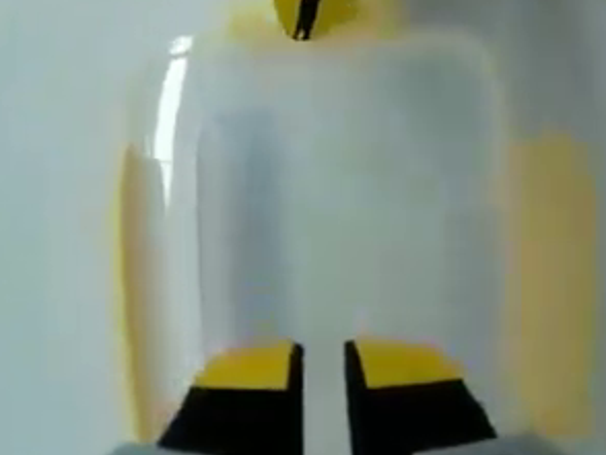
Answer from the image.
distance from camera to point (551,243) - 8.0 inches.
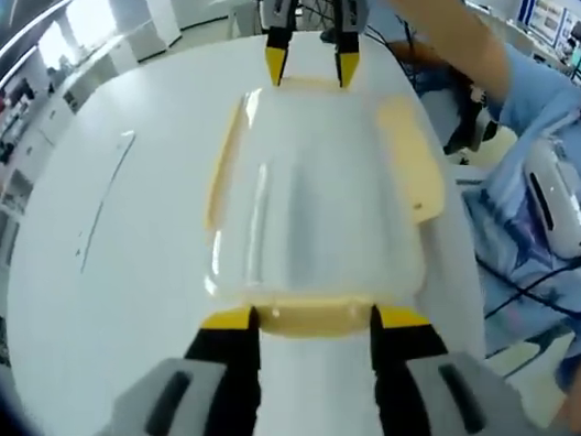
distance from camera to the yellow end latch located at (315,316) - 4.3 inches.
